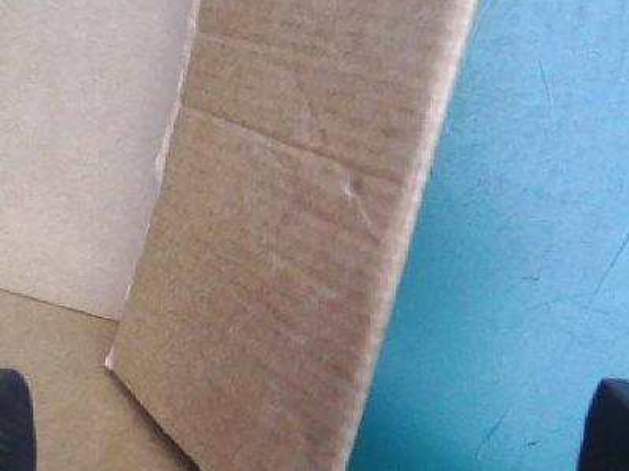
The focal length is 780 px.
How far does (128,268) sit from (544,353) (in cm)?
14.3

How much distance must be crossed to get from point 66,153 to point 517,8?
0.156 meters

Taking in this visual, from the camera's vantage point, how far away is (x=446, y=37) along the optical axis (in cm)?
14.8

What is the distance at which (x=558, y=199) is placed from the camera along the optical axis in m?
0.253

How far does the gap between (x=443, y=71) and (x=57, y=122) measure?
0.161 meters

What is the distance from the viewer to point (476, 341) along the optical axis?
26.2 centimetres

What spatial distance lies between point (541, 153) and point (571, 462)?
4.07 inches

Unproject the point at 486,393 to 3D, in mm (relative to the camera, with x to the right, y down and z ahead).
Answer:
(58, 53, 264)

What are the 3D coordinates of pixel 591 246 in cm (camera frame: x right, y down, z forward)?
(9.0, 0.4, 25.4)

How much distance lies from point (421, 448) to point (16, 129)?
0.176 metres

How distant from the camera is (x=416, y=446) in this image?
26.8cm

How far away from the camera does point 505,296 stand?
0.259 meters

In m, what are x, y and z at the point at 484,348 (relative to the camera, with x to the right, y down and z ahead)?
(0.057, 0.038, 0.262)

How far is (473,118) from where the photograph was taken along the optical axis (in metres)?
0.253

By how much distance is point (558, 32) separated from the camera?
0.246 meters

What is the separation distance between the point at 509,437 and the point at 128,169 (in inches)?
6.20

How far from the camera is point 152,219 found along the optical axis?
0.251 metres

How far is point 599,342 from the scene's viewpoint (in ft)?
0.846
